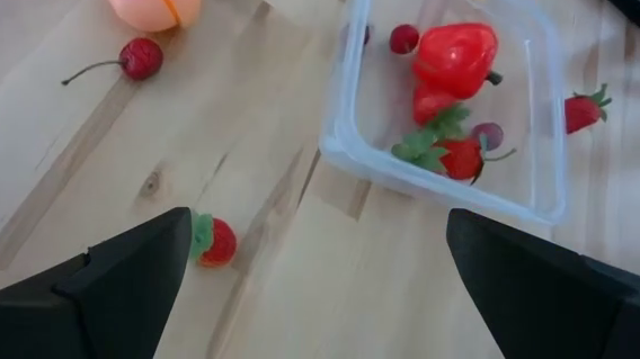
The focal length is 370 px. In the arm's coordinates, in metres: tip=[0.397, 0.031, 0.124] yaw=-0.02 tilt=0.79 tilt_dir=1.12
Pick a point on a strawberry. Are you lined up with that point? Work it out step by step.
Strawberry: pixel (584, 106)
Where the gripper would land if lowered straight down: (233, 255)
Gap right in the image ≈ 0.323 m
Gap up in the image ≈ 0.145 m
Image right, in the arm's axes = (cos(yaw), sin(yaw)) = (cos(-0.02), sin(-0.02)) = (1.000, -0.020)
Image up, in the arm's axes = (-sin(yaw), cos(yaw)) = (0.020, 1.000)
Move = gap right · image right + gap up · image up = 0.323 · (1.000, -0.020) + 0.145 · (0.020, 1.000) = (0.326, 0.139) m
Goal = tip + move = (0.397, 0.031) + (0.326, 0.139) = (0.723, 0.170) m
Length of the move = √(0.326² + 0.139²) = 0.354 m
Lined up (within 0.02 m)? 0.354 ≥ 0.02, so no
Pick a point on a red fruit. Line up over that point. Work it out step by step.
Red fruit: pixel (403, 36)
Where the gripper would land if lowered straight down: (233, 255)
Gap right in the image ≈ 0.122 m
Gap up in the image ≈ 0.168 m
Image right, in the arm's axes = (cos(yaw), sin(yaw)) = (cos(-0.02), sin(-0.02)) = (1.000, -0.020)
Image up, in the arm's axes = (-sin(yaw), cos(yaw)) = (0.020, 1.000)
Move = gap right · image right + gap up · image up = 0.122 · (1.000, -0.020) + 0.168 · (0.020, 1.000) = (0.125, 0.166) m
Goal = tip + move = (0.397, 0.031) + (0.125, 0.166) = (0.522, 0.197) m
Length of the move = √(0.125² + 0.166²) = 0.208 m
Lined up before the move (within 0.02 m)? 0.208 ≥ 0.02, so no
